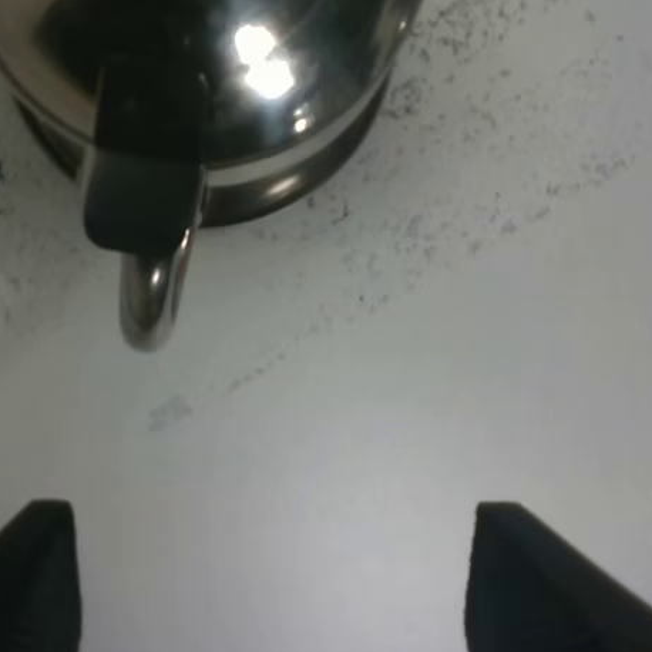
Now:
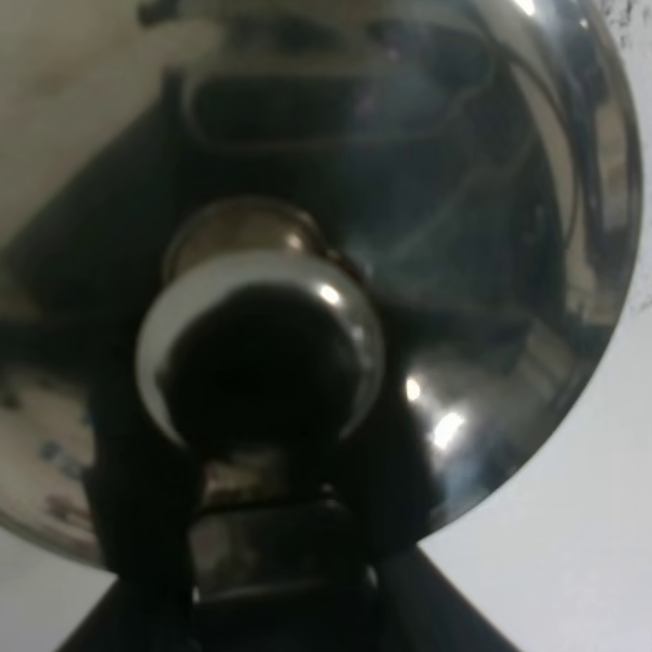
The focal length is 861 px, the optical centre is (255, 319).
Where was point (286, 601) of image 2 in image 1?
on the gripper
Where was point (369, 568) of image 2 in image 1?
on the gripper
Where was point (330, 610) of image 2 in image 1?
on the gripper
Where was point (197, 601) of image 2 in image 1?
on the gripper
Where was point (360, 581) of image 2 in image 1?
on the gripper
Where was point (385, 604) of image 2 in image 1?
on the gripper
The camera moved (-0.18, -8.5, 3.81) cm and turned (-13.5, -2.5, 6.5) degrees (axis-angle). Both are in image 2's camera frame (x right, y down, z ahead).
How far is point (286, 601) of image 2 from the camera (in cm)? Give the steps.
Same point in image 1: it moves with the camera, so can't triangulate
Depth by eye ≈ 9.3 cm
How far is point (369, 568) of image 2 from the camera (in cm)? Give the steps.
Same point in image 1: it moves with the camera, so can't triangulate
Depth by eye ≈ 9.5 cm
